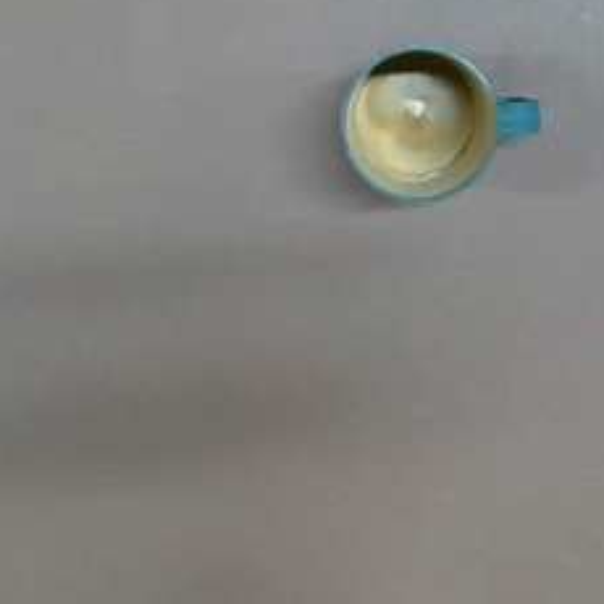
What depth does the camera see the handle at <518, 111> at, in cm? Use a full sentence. In this image, the depth of the handle at <518, 111> is roughly 60.3 centimetres.
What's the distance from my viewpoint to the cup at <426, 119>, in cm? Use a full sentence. The cup at <426, 119> has a depth from the camera of 62.2 centimetres.
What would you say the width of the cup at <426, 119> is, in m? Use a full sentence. The width of the cup at <426, 119> is 0.094 metres.
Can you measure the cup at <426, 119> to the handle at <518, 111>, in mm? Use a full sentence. The real-world distance between the cup at <426, 119> and the handle at <518, 111> is approximately 57 millimetres.
